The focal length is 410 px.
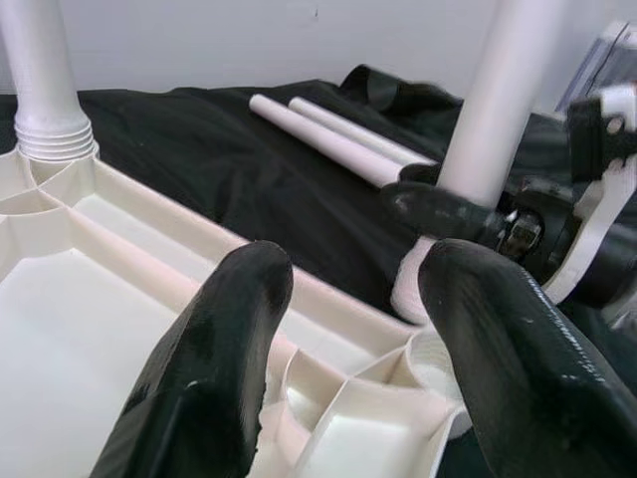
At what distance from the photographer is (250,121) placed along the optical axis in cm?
59.1

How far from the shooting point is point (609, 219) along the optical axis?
20.3cm

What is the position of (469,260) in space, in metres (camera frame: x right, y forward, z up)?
(0.030, 0.082, -0.005)

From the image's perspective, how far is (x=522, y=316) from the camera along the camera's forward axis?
0.064m

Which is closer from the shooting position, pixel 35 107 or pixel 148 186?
pixel 35 107

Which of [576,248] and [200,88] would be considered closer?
[576,248]

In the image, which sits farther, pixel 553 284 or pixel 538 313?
pixel 553 284

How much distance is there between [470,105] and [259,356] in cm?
22.2

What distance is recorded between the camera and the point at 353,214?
1.469ft

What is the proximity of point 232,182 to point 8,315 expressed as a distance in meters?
0.253

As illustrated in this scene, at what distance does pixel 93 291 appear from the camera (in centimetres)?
27.8

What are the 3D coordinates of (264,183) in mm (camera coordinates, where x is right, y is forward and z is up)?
(-68, 468, 63)

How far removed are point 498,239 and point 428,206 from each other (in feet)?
0.144

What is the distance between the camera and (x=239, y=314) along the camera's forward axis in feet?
0.223

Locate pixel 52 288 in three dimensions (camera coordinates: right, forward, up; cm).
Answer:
(-18.5, 27.2, -3.4)

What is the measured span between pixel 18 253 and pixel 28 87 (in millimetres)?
114

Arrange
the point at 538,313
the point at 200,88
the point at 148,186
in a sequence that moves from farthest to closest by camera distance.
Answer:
the point at 200,88
the point at 148,186
the point at 538,313

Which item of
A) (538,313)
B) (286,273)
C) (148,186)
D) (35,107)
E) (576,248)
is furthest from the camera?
(148,186)

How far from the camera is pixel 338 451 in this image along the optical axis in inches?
8.53

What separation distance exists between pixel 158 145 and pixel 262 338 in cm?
46.0

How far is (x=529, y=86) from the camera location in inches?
8.88

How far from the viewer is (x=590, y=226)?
20.7 cm

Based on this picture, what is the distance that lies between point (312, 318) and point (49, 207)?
20.8 centimetres
